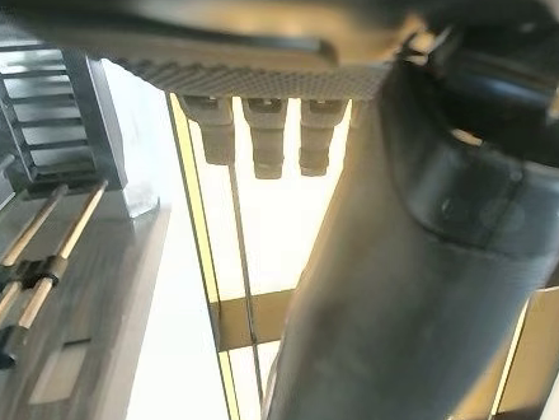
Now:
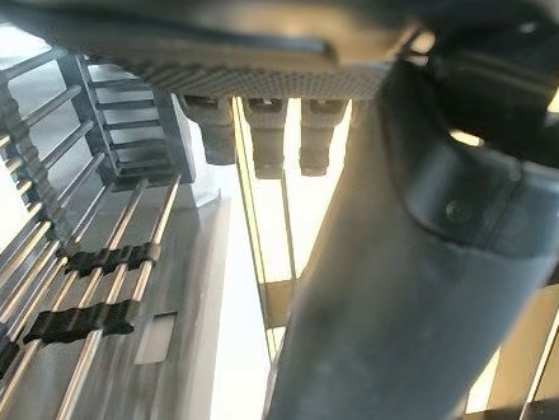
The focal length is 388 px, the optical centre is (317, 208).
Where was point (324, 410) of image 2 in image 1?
on the gripper
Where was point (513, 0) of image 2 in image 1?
on the gripper
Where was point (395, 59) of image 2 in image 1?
on the gripper
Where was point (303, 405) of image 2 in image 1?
on the gripper
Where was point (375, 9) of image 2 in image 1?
on the gripper
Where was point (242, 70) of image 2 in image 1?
on the gripper
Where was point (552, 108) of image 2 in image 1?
on the gripper
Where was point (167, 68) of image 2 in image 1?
on the gripper
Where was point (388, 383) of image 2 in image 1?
on the gripper
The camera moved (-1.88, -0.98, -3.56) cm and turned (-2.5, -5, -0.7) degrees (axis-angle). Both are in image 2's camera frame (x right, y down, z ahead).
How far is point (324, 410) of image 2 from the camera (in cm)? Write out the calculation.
Match in image 1: it moves with the camera, so can't triangulate
Estimated depth ~ 7.3 cm
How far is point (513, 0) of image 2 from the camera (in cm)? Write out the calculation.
Match in image 1: it moves with the camera, so can't triangulate
Estimated depth ~ 4.9 cm
